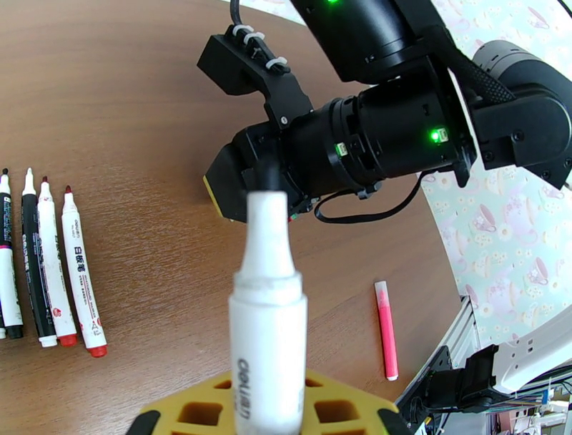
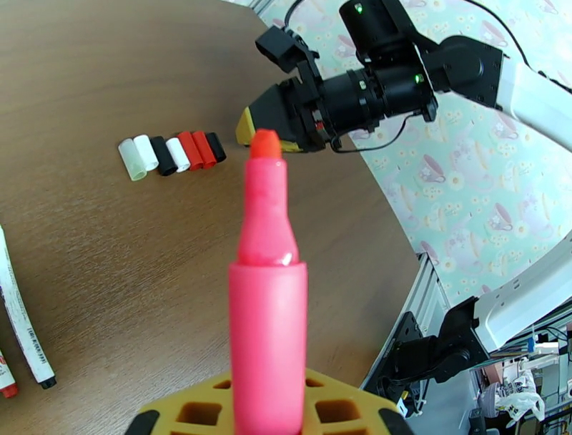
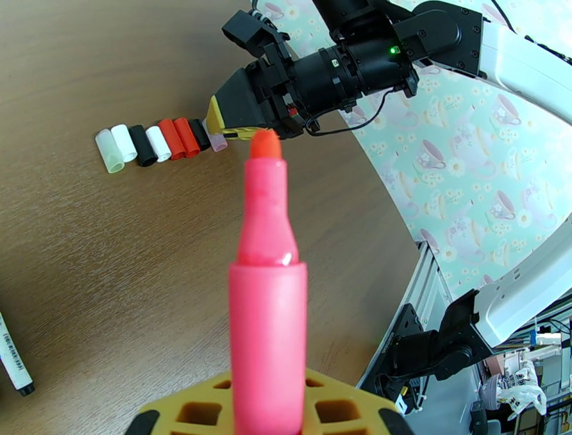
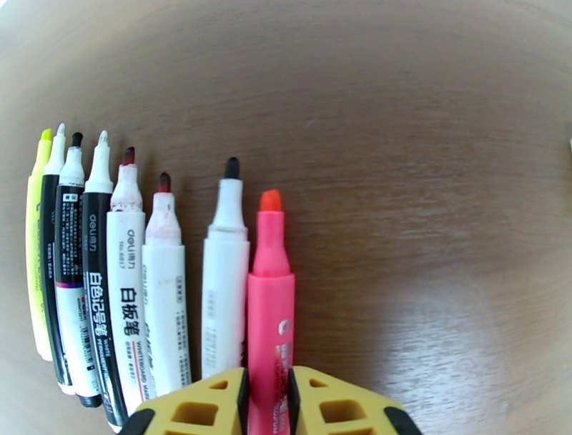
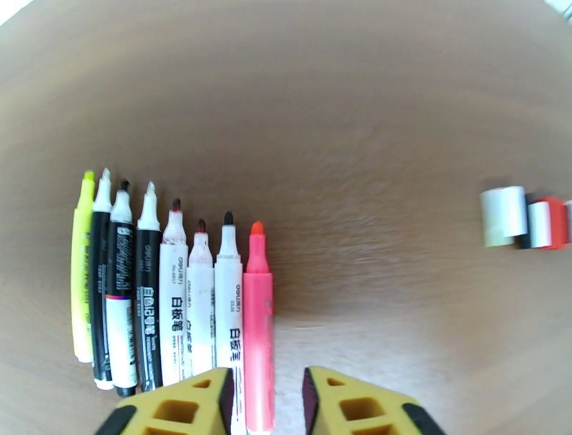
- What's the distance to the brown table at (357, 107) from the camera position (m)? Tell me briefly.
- 0.170 metres, roughly.
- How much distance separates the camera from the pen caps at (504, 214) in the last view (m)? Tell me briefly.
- Looks like 0.147 metres.
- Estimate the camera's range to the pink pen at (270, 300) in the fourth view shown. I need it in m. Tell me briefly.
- Roughly 0.085 metres from the viewpoint.
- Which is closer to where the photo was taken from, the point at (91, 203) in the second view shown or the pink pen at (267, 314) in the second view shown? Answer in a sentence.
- It's the pink pen at (267, 314) in the second view shown.
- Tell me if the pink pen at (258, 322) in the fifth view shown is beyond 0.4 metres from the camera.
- Nope
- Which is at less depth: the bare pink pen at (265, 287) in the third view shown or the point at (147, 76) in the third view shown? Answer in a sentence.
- The closer one is the bare pink pen at (265, 287) in the third view shown.
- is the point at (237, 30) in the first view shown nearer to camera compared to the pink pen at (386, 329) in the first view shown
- Yep
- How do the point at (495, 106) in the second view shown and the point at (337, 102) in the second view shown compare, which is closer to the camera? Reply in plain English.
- The point at (495, 106) in the second view shown, by the look of it.
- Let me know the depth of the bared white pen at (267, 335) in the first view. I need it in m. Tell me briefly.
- Estimated at 0.048 metres.
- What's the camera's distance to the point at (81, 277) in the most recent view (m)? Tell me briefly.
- About 0.151 metres from the camera.
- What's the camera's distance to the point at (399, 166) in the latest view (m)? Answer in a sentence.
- The point at (399, 166) in the latest view sits about 0.165 metres away.
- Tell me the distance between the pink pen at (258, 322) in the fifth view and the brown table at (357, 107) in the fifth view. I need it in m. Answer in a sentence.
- My estimate is 0.137 metres.
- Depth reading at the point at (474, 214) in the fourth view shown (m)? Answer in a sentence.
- The camera is 0.087 metres from the point at (474, 214) in the fourth view shown.
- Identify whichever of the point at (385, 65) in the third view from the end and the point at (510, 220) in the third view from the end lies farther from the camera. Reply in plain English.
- The point at (510, 220) in the third view from the end, I'd say.
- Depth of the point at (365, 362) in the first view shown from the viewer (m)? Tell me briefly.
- Somewhere near 0.318 metres.
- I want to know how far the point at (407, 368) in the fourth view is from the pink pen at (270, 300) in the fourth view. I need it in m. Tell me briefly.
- Approximately 0.058 metres.
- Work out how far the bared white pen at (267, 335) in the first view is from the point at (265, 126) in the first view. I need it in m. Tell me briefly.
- Roughly 0.157 metres in a straight line.
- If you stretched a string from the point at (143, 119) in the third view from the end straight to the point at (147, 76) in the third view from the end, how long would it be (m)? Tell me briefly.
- Looks like 0.066 metres.
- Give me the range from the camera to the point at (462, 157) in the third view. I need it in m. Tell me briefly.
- Roughly 0.489 metres from the viewpoint.
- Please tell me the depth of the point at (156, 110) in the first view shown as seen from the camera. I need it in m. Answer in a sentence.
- I'd say 0.274 metres.
